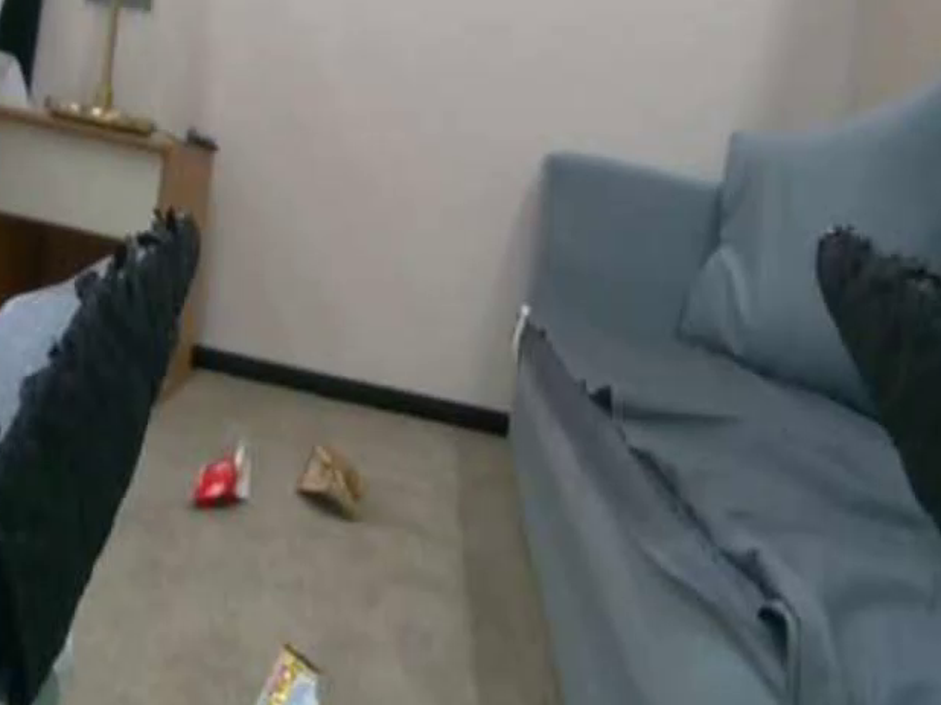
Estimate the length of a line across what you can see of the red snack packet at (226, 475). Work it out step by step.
Real span ≈ 9.5 cm
Edge pixels: (194, 482), (249, 471)
Apparent span = √((249 - 194)² + (482 - 471)²) = 56 px
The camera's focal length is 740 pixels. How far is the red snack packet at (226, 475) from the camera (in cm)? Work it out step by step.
Distance = focal length × real span / apparent span = 740 × 9.5 / 56 = 125.5 cm
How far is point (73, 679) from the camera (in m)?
0.839
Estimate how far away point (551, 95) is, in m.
1.940
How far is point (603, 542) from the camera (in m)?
0.743
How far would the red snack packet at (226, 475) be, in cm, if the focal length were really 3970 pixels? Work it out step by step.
Distance = focal length × real span / apparent span = 3970 × 9.5 / 56 = 673.5 cm
